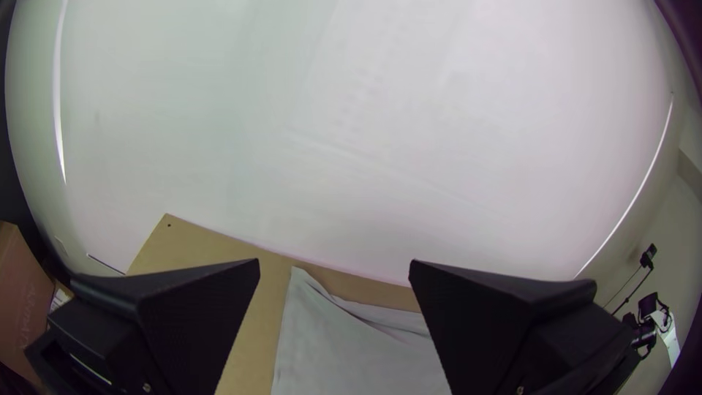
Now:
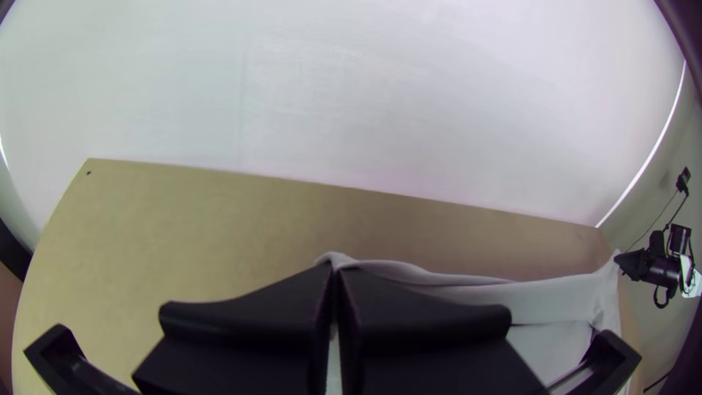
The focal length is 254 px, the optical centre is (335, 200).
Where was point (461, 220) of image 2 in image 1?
[384, 293]
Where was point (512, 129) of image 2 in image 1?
[425, 245]
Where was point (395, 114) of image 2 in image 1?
[350, 236]
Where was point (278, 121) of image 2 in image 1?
[290, 231]
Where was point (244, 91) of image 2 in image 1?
[276, 214]
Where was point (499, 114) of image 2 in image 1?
[413, 237]
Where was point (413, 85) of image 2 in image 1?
[360, 224]
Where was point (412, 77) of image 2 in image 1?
[360, 220]
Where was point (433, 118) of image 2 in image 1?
[371, 239]
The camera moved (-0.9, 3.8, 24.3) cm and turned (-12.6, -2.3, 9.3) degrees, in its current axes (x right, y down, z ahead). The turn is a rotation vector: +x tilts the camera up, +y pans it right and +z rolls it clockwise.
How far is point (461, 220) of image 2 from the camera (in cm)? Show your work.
Match in image 1: (384, 293)
Lens distortion: too large to triangulate
Depth by eye ≈ 28.1 cm
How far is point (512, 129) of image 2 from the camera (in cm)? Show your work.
Match in image 1: (425, 245)
Lens distortion: too large to triangulate
Depth by eye ≈ 24.4 cm
